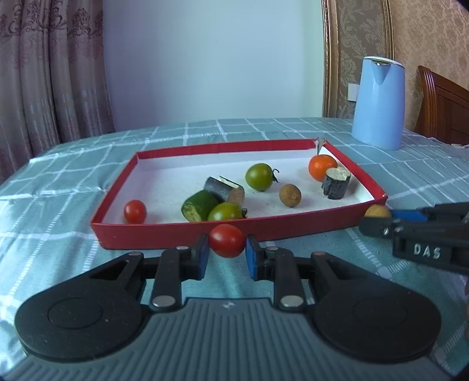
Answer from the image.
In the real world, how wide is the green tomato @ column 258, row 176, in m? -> I'd say 0.035 m.
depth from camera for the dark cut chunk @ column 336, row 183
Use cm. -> The camera is 24.4 cm from the dark cut chunk @ column 336, row 183.
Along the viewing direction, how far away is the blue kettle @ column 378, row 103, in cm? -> 41.2 cm or so.
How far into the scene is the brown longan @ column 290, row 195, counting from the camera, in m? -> I'd estimate 0.237 m.
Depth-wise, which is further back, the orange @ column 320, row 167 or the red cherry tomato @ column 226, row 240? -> The orange is more distant.
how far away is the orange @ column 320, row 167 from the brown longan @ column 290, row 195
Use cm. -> Straight line: 8.2 cm.
